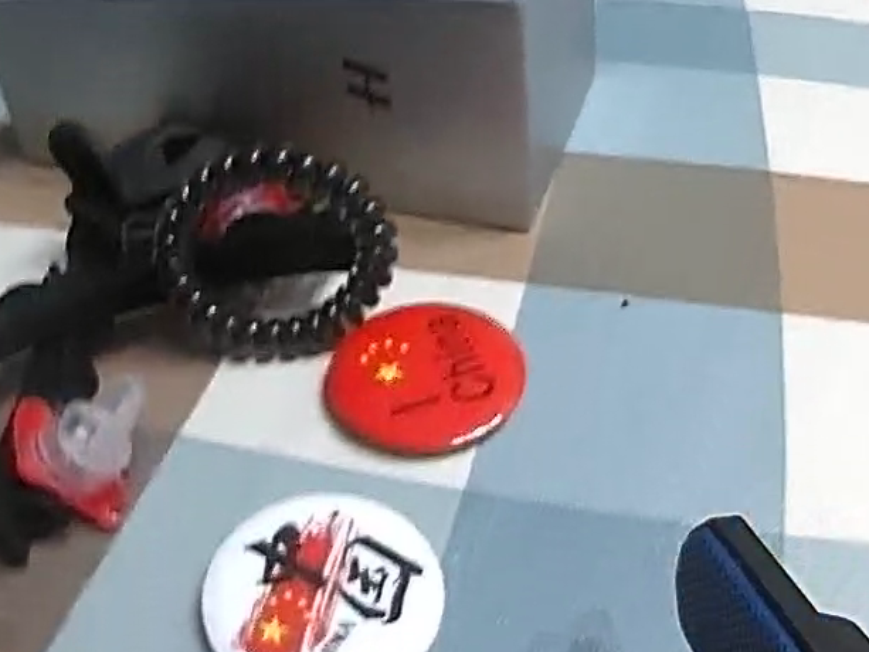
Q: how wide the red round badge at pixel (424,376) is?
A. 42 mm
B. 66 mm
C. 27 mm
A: A
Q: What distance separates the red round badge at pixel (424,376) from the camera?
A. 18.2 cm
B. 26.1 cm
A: A
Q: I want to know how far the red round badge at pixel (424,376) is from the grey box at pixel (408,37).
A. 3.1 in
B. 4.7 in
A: A
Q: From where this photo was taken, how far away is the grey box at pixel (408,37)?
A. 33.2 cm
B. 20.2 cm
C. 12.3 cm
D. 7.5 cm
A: B
